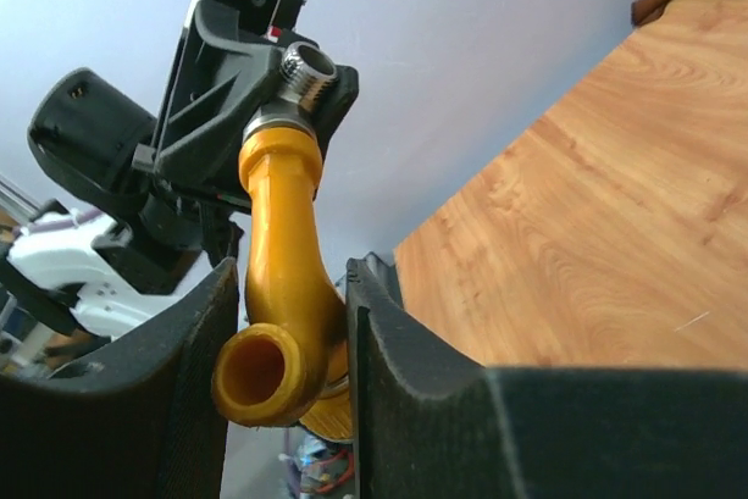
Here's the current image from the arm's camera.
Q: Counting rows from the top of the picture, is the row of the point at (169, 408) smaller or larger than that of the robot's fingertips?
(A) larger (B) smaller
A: (A) larger
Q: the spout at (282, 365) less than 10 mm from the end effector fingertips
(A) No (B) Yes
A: (A) No
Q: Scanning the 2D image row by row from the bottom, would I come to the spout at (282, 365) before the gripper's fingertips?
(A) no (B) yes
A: (B) yes
